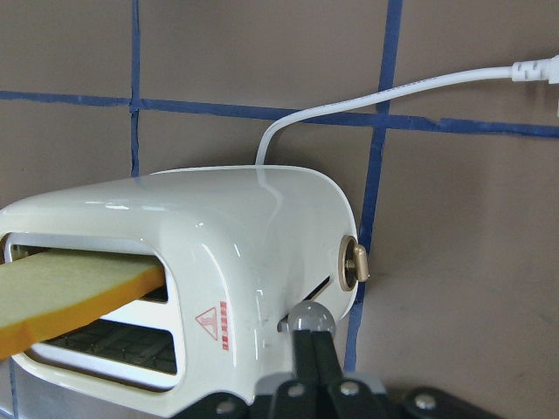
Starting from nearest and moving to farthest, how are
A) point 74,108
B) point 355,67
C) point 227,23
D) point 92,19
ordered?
point 355,67
point 227,23
point 92,19
point 74,108

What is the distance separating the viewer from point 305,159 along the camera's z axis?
0.331 metres

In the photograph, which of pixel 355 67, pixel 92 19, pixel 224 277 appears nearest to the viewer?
pixel 224 277

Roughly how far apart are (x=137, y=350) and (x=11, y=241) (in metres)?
0.106

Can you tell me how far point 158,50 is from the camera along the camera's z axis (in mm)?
375

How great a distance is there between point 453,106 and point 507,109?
0.033 meters

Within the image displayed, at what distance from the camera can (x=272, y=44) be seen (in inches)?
12.86

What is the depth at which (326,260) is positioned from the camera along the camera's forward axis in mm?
248

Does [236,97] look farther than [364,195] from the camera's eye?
Yes

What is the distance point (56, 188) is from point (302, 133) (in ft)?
1.037

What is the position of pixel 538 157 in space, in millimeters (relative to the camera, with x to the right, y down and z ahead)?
(165, -32, 262)

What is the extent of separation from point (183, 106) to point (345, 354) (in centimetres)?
26.5

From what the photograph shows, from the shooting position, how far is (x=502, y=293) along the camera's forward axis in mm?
285

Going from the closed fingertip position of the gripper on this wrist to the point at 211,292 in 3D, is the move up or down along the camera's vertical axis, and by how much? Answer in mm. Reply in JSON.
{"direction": "up", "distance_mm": 20}

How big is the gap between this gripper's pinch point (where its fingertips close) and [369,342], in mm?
192

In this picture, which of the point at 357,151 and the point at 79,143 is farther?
the point at 79,143

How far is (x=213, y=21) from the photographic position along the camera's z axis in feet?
1.133

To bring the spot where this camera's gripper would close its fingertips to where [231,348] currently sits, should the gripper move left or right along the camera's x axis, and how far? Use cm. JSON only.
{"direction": "left", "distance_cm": 3.6}

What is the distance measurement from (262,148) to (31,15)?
1.059 ft

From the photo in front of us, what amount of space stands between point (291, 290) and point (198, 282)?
0.046 metres

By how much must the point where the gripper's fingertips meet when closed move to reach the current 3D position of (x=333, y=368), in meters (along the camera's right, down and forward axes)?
(0.004, -0.009, -0.033)

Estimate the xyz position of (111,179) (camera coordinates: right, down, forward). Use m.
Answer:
(-0.184, -0.029, 0.428)

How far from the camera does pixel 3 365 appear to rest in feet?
1.932

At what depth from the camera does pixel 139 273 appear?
0.711 ft

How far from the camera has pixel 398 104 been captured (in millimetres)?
293

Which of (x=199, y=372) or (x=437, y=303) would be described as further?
(x=437, y=303)

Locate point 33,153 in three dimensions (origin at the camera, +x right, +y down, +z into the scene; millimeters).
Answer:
(-297, -63, 476)
